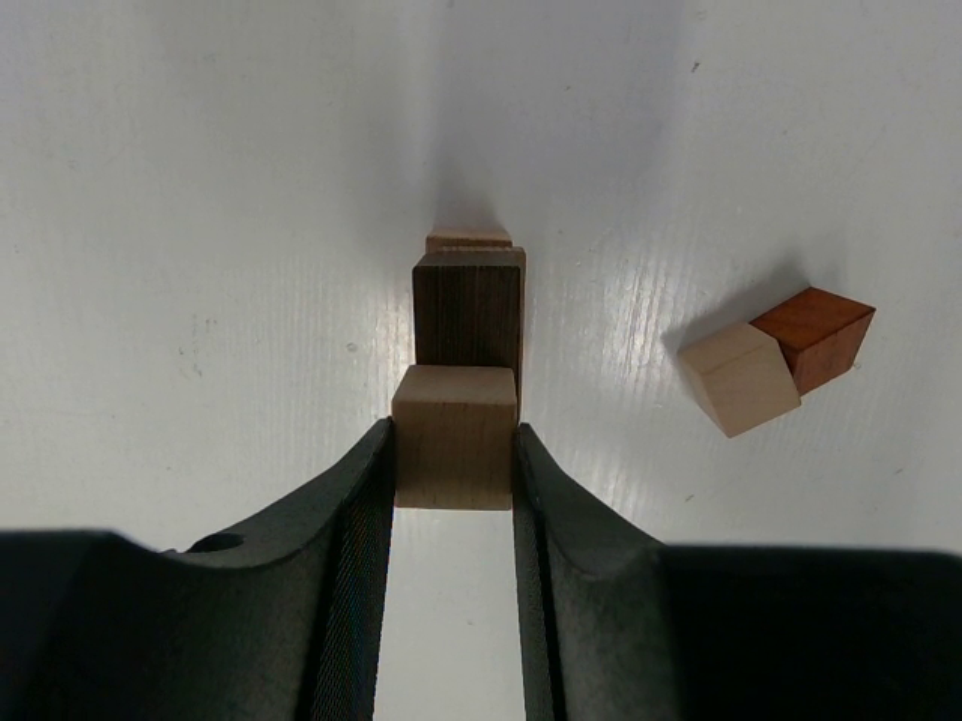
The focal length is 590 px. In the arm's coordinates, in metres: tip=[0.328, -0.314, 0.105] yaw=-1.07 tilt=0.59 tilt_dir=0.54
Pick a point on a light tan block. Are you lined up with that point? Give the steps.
Light tan block: at (453, 403)
Where the gripper would land: (455, 434)
Offset right in the picture ≈ 0.000 m
Offset up in the picture ≈ 0.010 m
Picture right, in the arm's axes = (cos(yaw), sin(yaw)) = (cos(-1.07), sin(-1.07)) = (0.480, -0.877)
Picture up, in the arm's axes = (-sin(yaw), cos(yaw)) = (0.877, 0.480)
Move = offset right × picture right + offset up × picture up = 0.000 × (0.480, -0.877) + 0.010 × (0.877, 0.480) = (0.009, 0.005) m
Goal = tip + move = (0.328, -0.314) + (0.009, 0.005) = (0.337, -0.309) m
Length of the move = √(0.009² + 0.005²) = 0.010 m
Lined up (within 0.02 m)? 0.010 < 0.02, so yes
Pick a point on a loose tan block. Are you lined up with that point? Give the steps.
Loose tan block: at (737, 380)
Where the gripper would land: (455, 434)
Offset right in the picture ≈ 0.099 m
Offset up in the picture ≈ -0.007 m (as if seen from straight overhead; perspective puts the point's pixel above the landing spot)
Picture right, in the arm's axes = (cos(yaw), sin(yaw)) = (cos(-1.07), sin(-1.07)) = (0.480, -0.877)
Picture up, in the arm's axes = (-sin(yaw), cos(yaw)) = (0.877, 0.480)
Move = offset right × picture right + offset up × picture up = 0.099 × (0.480, -0.877) + (-0.007) × (0.877, 0.480) = (0.041, -0.090) m
Goal = tip + move = (0.328, -0.314) + (0.041, -0.090) = (0.369, -0.404) m
Length of the move = √(0.041² + (-0.090)²) = 0.099 m
Lined up (within 0.02 m)? 0.099 ≥ 0.02, so no
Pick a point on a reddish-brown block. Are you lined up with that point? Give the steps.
Reddish-brown block: at (812, 338)
Where the gripper would land: (455, 434)
Offset right in the picture ≈ 0.119 m
Offset up in the picture ≈ 0.011 m
Picture right, in the arm's axes = (cos(yaw), sin(yaw)) = (cos(-1.07), sin(-1.07)) = (0.480, -0.877)
Picture up, in the arm's axes = (-sin(yaw), cos(yaw)) = (0.877, 0.480)
Move = offset right × picture right + offset up × picture up = 0.119 × (0.480, -0.877) + 0.011 × (0.877, 0.480) = (0.067, -0.099) m
Goal = tip + move = (0.328, -0.314) + (0.067, -0.099) = (0.395, -0.413) m
Length of the move = √(0.067² + (-0.099)²) = 0.120 m
Lined up (within 0.02 m)? 0.120 ≥ 0.02, so no
